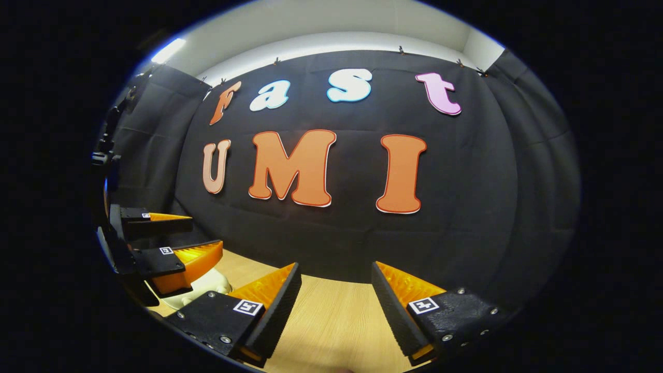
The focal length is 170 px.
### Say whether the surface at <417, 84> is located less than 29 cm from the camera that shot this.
no

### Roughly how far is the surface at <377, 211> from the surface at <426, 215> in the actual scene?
about 18.6 cm

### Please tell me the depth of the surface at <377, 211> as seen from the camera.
about 56.1 cm

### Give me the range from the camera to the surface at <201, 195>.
about 75.5 cm

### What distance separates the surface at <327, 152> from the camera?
about 58.0 cm

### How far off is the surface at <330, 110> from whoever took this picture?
about 58.3 cm

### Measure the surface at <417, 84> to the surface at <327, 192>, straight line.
about 64.6 cm

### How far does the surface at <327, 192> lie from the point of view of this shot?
about 58.7 cm

